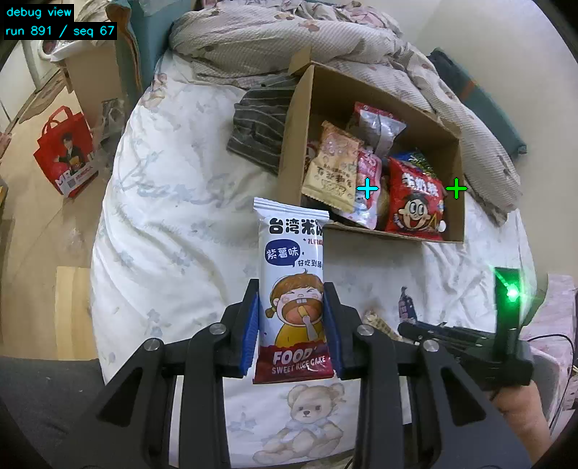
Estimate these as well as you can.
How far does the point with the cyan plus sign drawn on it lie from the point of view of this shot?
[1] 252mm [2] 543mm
[1]
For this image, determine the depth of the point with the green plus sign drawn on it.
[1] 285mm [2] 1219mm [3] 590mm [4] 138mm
[1]
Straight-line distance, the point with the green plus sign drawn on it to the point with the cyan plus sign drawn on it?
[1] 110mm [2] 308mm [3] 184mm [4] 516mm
[3]
